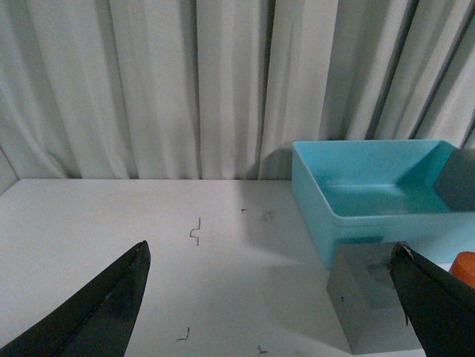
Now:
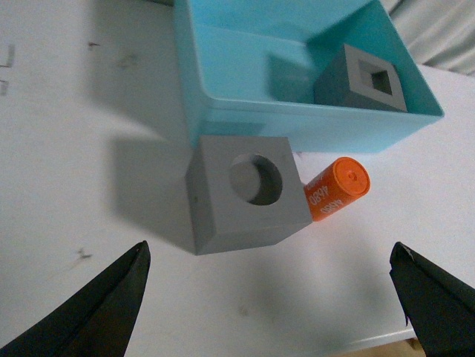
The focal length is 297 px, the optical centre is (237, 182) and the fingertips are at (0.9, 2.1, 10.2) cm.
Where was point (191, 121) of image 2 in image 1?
[322, 246]
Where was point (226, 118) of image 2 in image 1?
[353, 234]
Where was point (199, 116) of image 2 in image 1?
[330, 237]
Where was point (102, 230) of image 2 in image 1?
[271, 332]
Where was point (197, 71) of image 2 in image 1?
[325, 205]
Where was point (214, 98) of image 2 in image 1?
[342, 218]
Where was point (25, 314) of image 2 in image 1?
out of view
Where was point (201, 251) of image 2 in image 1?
[357, 349]
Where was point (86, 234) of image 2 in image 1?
[260, 335]
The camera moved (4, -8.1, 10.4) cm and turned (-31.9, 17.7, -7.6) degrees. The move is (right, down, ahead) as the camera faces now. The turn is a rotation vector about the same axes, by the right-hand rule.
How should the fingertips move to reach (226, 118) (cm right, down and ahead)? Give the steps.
Match in image 1: (353, 234)
Lens distortion: small
Without the rotation = (353, 234) rotated by (31.9, -17.7, 7.6) degrees = (261, 73)
Disparity in y = 73 - 118 = -45 px
Pixels from centre = 73 - 182 = -109 px
Depth = (focal length × move down - pixels from centre × move ahead) / disparity = (297 × (-8.1) - (-109) × 10.4) / (-45) = (-2405.7 - (-1133.6)) / (-45) = -1272.1 / (-45) = 28.3 cm
Right of the camera = (x - centre x) × depth / focal length = (226 - 237) × 28.3 / 297 = -1.0 cm
Down from the camera = (y - centre y) × depth / focal length = (118 - 182) × 28.3 / 297 = -6.1 cm
From the fingertips = (right, down, depth) - fingertips = (-1.0, -6.1, 28.3) - (0.9, 2.1, 10.2) = (-1.9, -8.2, 18.1) cm
Would closing now pinch that exact spot? no
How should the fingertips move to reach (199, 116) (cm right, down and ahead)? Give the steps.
Match in image 1: (330, 237)
Lens distortion: small
Without the rotation = (330, 237) rotated by (31.9, -17.7, 7.6) degrees = (239, 72)
Disparity in y = 72 - 116 = -44 px
Pixels from centre = 72 - 182 = -110 px
Depth = (focal length × move down - pixels from centre × move ahead) / disparity = (297 × (-8.1) - (-110) × 10.4) / (-44) = (-2405.7 - (-1144)) / (-44) = -1261.7 / (-44) = 28.7 cm
Right of the camera = (x - centre x) × depth / focal length = (199 - 237) × 28.7 / 297 = -3.7 cm
Down from the camera = (y - centre y) × depth / focal length = (116 - 182) × 28.7 / 297 = -6.4 cm
From the fingertips = (right, down, depth) - fingertips = (-3.7, -6.4, 28.7) - (0.9, 2.1, 10.2) = (-4.6, -8.5, 18.5) cm
Would closing now pinch that exact spot? no
